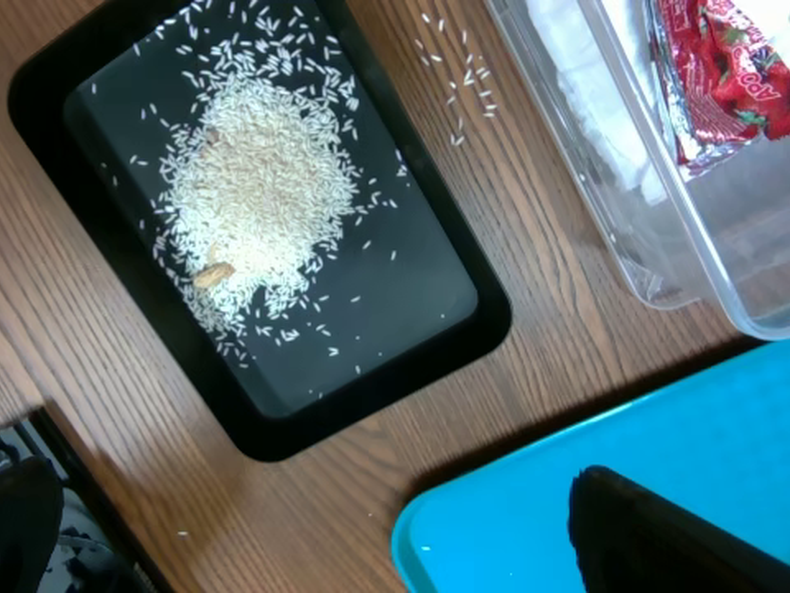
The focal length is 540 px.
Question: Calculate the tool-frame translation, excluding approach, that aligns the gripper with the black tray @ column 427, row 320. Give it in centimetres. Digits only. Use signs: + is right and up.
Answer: (7.0, -9.3)

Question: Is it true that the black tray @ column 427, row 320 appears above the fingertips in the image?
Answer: yes

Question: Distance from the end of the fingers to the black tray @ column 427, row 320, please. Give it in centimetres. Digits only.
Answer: 26.2

